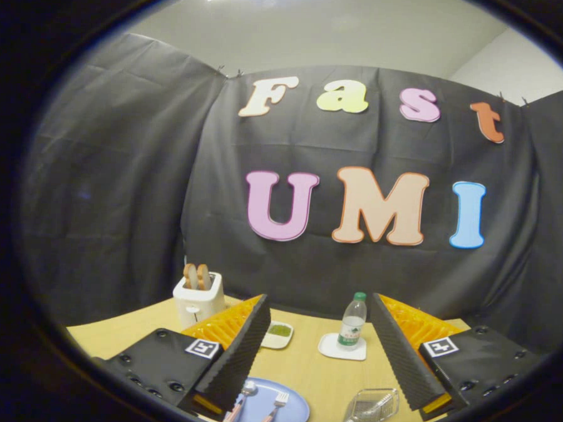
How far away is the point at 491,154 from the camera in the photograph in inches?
19.41

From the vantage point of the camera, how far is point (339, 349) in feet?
1.44

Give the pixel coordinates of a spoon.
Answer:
(245, 392)

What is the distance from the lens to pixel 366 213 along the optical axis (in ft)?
2.28

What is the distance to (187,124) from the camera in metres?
0.95

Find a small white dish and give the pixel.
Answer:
[277, 334]

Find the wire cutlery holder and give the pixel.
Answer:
[371,407]

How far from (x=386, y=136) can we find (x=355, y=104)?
0.786 ft

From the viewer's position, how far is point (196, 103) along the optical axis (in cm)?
96.3

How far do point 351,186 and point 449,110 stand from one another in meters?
0.66

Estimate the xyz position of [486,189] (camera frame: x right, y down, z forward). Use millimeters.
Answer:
(799, -113, 503)

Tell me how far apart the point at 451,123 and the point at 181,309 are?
1.26m

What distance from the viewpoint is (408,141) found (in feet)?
2.17

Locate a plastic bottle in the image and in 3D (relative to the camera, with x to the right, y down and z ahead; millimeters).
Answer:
[353,321], at (169, 327, 430)

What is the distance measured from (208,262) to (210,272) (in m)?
0.28

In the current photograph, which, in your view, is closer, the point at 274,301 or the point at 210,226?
the point at 274,301

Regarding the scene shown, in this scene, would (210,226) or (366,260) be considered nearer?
(366,260)

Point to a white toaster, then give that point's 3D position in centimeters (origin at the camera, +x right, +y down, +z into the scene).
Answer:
[198, 298], at (-23.0, 25.4, 46.2)

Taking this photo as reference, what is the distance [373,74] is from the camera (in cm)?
74.1

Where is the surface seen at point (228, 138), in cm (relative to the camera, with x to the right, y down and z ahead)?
(-27.6, -40.7, 93.9)

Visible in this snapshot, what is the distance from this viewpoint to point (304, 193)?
2.564 feet

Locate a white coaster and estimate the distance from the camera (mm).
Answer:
[334,351], 434 mm

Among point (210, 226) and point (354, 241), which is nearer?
point (354, 241)
